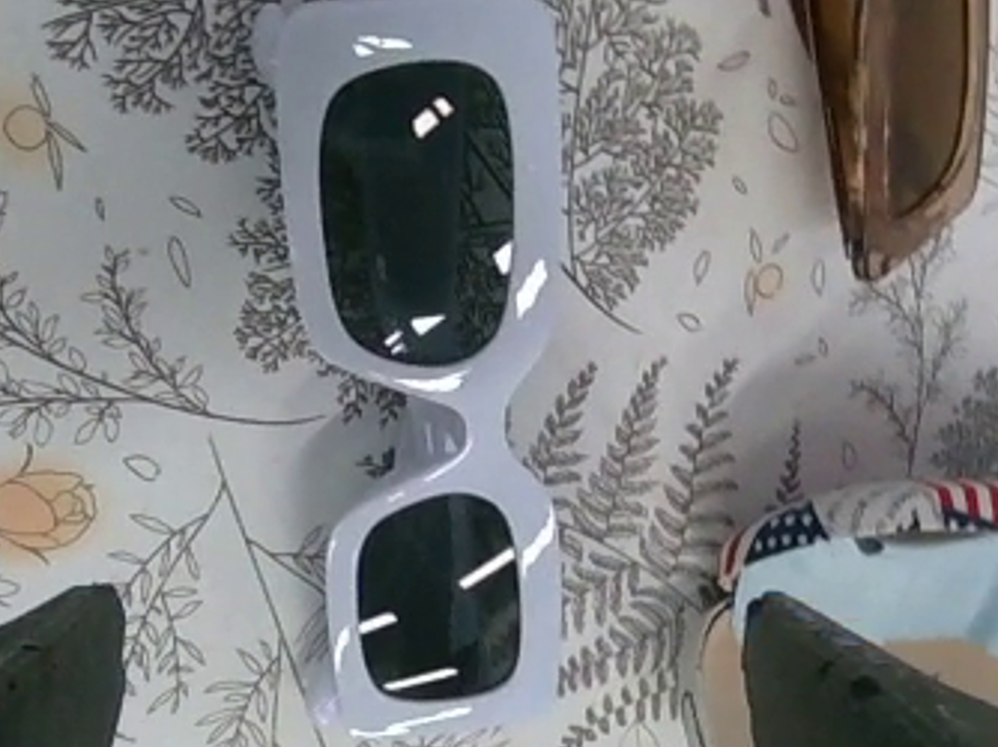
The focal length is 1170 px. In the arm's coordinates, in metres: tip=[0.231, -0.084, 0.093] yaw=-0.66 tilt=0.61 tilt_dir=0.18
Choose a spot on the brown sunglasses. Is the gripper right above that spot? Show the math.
Brown sunglasses: at (891, 7)
Spot straight below the gripper: (242, 398)
Error right in the picture ≈ 0.113 m
Error up in the picture ≈ 0.069 m
Picture right, in the arm's axes = (cos(yaw), sin(yaw)) = (cos(-0.66), sin(-0.66)) = (0.790, -0.613)
Picture up, in the arm's axes = (-sin(yaw), cos(yaw)) = (0.613, 0.790)
Move = error right × picture right + error up × picture up = 0.113 × (0.790, -0.613) + 0.069 × (0.613, 0.790) = (0.132, -0.015) m
Goal = tip + move = (0.231, -0.084) + (0.132, -0.015) = (0.363, -0.099) m
Length of the move = √(0.132² + (-0.015)²) = 0.133 m
Lined up (within 0.02 m)? 0.133 ≥ 0.02, so no
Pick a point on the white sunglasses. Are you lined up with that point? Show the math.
White sunglasses: at (413, 351)
Spot straight below the gripper: (242, 398)
Error right in the picture ≈ 0.023 m
Error up in the picture ≈ 0.014 m
Picture right, in the arm's axes = (cos(yaw), sin(yaw)) = (cos(-0.66), sin(-0.66)) = (0.790, -0.613)
Picture up, in the arm's axes = (-sin(yaw), cos(yaw)) = (0.613, 0.790)
Move = error right × picture right + error up × picture up = 0.023 × (0.790, -0.613) + 0.014 × (0.613, 0.790) = (0.027, -0.003) m
Goal = tip + move = (0.231, -0.084) + (0.027, -0.003) = (0.258, -0.087) m
Length of the move = √(0.027² + (-0.003)²) = 0.027 m
Lined up (within 0.02 m)? 0.027 ≥ 0.02, so no
